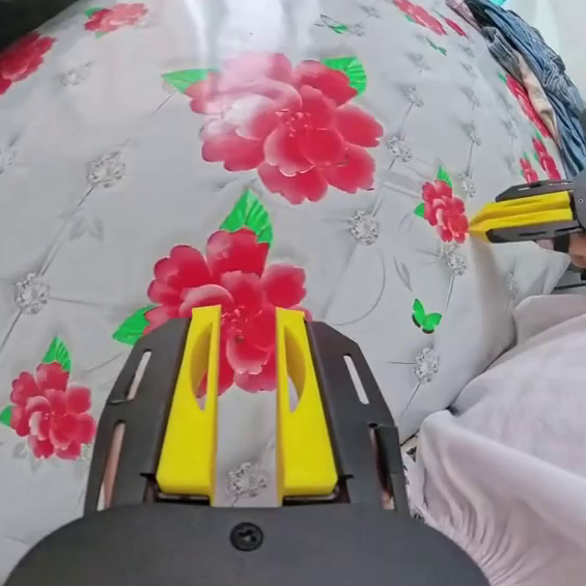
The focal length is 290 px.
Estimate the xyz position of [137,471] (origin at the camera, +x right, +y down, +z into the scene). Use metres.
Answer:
(-0.036, 0.043, 0.055)

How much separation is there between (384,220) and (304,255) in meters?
0.104

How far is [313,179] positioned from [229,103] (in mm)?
122

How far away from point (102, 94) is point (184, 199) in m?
0.167

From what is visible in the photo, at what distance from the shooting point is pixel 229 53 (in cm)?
28.0

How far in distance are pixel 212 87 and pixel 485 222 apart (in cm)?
34.9

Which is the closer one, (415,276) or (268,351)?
(268,351)

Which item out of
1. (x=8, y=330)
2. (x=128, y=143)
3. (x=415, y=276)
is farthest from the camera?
(x=415, y=276)

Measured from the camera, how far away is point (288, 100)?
290 millimetres

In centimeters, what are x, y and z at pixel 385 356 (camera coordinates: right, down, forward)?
(9.1, 6.0, 27.6)

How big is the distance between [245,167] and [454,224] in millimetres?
264

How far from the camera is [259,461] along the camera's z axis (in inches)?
8.66

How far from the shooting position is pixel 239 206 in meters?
0.253

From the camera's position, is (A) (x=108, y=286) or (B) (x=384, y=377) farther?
(B) (x=384, y=377)

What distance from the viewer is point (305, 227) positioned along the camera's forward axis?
10.67 inches

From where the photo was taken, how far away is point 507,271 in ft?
1.210

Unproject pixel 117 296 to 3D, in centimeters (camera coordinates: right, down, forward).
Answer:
(-14.2, 0.1, 20.9)

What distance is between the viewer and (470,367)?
32.1cm

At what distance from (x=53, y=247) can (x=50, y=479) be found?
208mm

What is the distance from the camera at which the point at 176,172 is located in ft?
0.785

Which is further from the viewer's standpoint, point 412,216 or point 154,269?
point 412,216

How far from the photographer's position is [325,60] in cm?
32.3

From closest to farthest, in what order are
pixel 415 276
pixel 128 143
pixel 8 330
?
pixel 8 330, pixel 128 143, pixel 415 276
